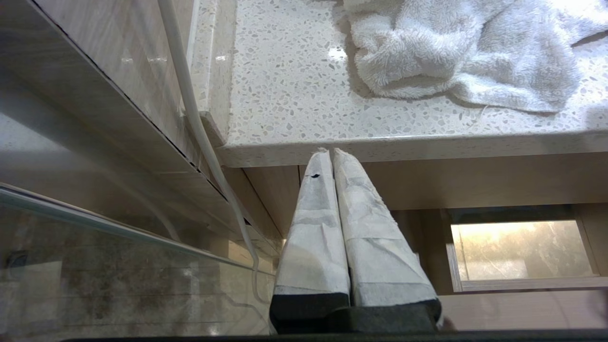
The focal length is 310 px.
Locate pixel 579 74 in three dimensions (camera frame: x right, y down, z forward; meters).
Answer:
(0.217, -0.082, 0.241)

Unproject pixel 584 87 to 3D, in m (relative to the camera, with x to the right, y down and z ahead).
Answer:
(0.231, -0.075, 0.252)

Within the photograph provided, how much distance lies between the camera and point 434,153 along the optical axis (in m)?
0.264

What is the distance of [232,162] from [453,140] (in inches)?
7.51

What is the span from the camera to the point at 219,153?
27.3cm

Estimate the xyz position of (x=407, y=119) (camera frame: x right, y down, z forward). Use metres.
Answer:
(0.087, -0.048, 0.255)

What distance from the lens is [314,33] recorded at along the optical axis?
0.293 metres

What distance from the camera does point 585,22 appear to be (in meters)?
0.258

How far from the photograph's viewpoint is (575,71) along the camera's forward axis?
240 millimetres

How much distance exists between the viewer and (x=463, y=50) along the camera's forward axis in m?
0.246

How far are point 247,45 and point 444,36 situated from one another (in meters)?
0.173

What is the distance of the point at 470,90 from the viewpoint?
9.78 inches

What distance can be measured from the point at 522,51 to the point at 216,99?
0.829 feet

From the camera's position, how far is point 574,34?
0.257 m

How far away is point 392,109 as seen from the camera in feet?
0.853

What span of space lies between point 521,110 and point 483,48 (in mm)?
61

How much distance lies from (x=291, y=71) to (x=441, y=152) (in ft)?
0.489

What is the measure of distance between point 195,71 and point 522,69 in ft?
0.860
